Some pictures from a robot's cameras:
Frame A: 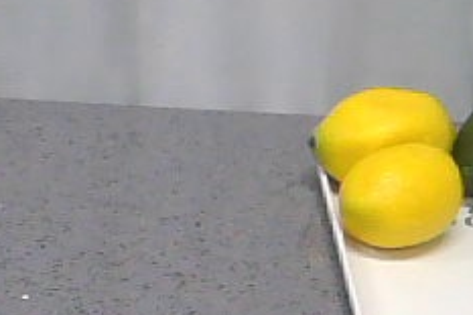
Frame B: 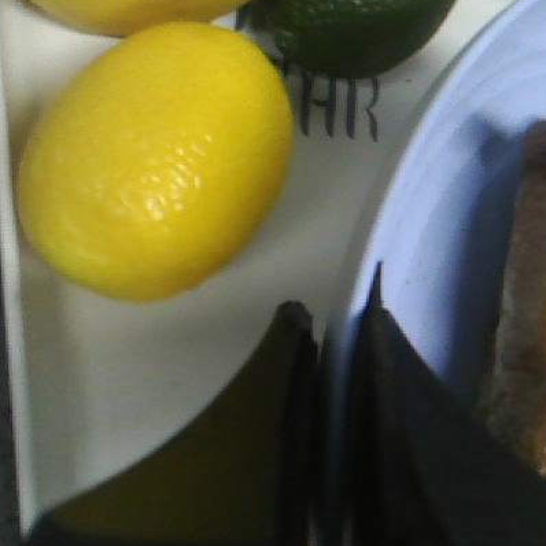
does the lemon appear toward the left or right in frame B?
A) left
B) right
A
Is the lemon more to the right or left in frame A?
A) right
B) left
A
